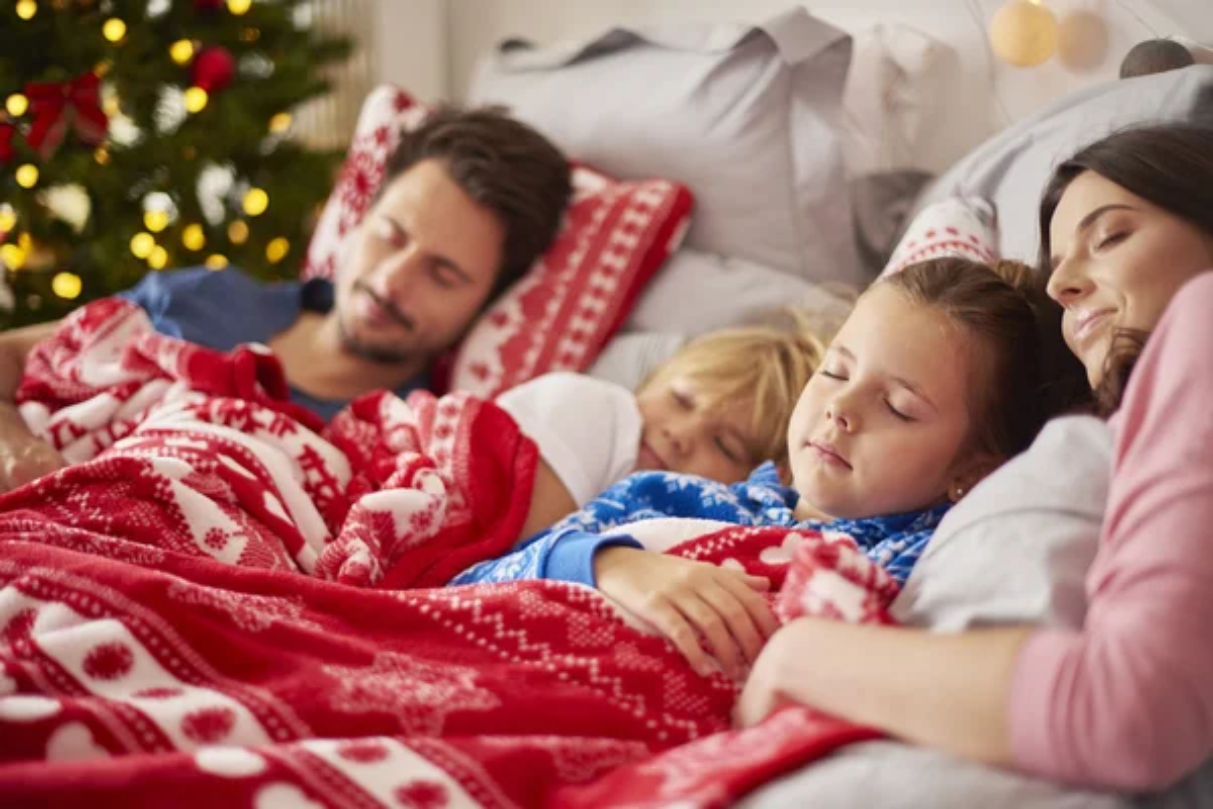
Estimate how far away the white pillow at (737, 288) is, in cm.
183.0
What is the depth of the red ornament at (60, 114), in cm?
208.4
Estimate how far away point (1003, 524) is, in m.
0.870
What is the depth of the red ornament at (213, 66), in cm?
227.3
